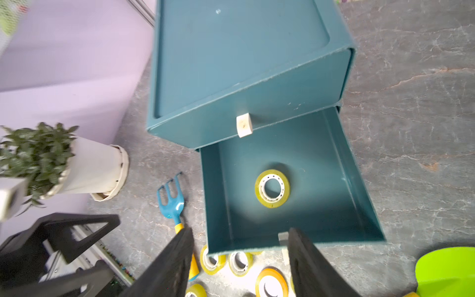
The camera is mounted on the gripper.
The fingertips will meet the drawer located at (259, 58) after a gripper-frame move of 1 inch right, 3 inches up and 3 inches forward.
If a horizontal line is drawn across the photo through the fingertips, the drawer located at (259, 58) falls above it.
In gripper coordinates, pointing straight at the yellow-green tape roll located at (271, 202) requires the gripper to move down.
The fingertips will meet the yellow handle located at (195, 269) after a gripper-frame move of 3 inches left, 11 inches down and 5 inches forward.
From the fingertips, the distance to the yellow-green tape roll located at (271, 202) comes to 6 inches.
